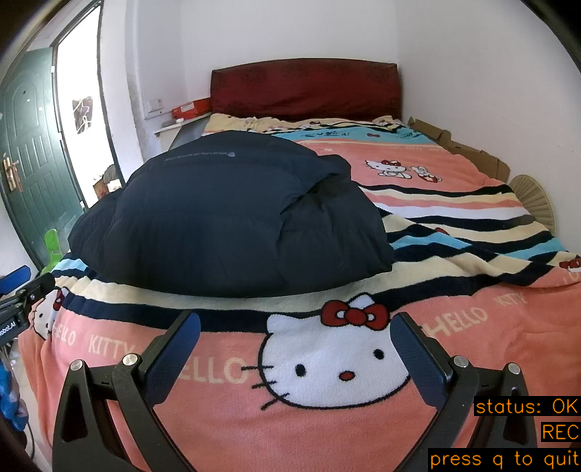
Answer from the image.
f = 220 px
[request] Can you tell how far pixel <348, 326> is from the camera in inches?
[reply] Pixel <348, 326> sits about 9.3 in away.
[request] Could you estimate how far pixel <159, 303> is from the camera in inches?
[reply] Approximately 10.7 in.
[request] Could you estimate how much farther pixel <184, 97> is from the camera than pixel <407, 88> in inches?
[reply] Close to 8.8 in.
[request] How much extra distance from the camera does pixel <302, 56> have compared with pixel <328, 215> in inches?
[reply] Estimated 39.1 in.
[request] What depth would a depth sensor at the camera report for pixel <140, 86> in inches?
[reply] Pixel <140, 86> sits about 35.6 in away.
